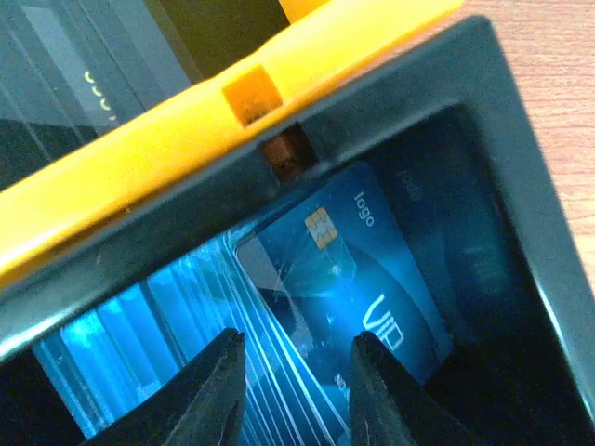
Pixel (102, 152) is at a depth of 51 millimetres.
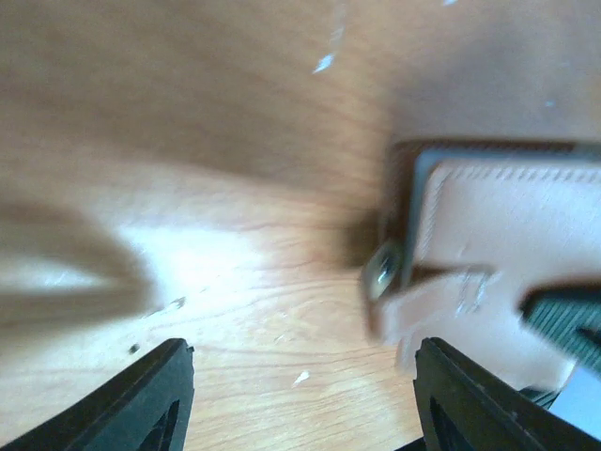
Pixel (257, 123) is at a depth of 99 millimetres.
